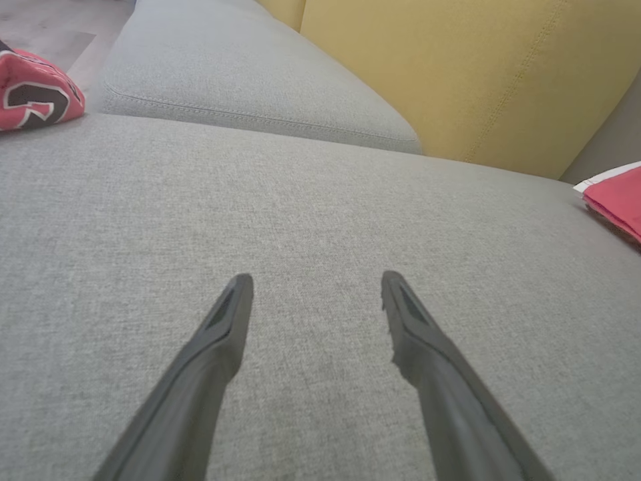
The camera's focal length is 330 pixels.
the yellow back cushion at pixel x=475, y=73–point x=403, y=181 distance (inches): 16.3
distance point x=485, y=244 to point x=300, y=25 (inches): 56.8
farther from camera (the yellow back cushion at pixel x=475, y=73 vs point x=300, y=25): point x=300, y=25
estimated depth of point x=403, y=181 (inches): 11.6
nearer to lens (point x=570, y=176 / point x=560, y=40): point x=560, y=40
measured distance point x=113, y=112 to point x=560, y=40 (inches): 25.5
